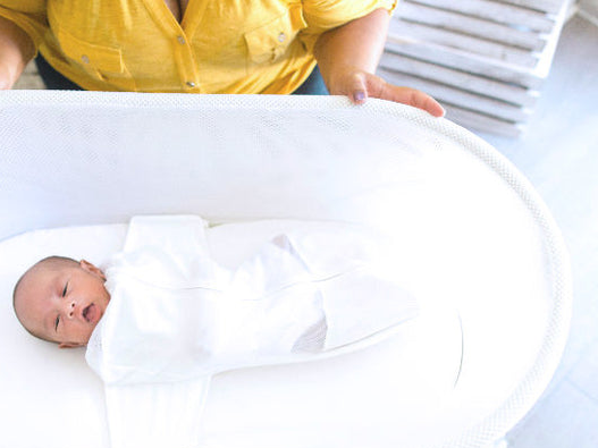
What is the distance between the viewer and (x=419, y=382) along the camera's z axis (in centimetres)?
95

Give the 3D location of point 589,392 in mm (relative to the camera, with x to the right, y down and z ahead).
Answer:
(470, 274, 1226)

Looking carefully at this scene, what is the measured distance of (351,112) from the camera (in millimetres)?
915

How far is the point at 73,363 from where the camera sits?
0.98 metres

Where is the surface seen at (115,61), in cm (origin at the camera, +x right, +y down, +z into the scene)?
(-22, -20, 90)

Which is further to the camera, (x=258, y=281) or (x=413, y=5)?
(x=413, y=5)

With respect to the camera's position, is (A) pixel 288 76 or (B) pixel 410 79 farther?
(B) pixel 410 79

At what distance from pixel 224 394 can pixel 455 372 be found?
0.98 ft

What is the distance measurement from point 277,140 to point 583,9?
40.3 inches

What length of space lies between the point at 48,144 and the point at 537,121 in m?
0.98

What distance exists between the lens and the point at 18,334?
994 millimetres

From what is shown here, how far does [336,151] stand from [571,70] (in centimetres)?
83

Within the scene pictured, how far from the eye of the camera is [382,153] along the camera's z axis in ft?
3.17

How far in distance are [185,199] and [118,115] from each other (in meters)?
0.18

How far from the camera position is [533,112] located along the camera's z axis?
1500mm

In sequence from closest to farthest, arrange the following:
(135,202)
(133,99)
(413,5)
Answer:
(133,99) → (135,202) → (413,5)

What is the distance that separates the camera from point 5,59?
0.93 metres

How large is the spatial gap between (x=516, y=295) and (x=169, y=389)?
1.46 feet

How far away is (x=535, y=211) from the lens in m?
0.84

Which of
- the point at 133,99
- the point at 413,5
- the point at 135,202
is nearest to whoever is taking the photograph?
the point at 133,99

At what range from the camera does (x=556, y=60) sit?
5.26 ft

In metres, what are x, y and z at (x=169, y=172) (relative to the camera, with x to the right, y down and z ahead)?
(-0.18, -0.07, 1.02)

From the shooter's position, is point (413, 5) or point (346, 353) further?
point (413, 5)
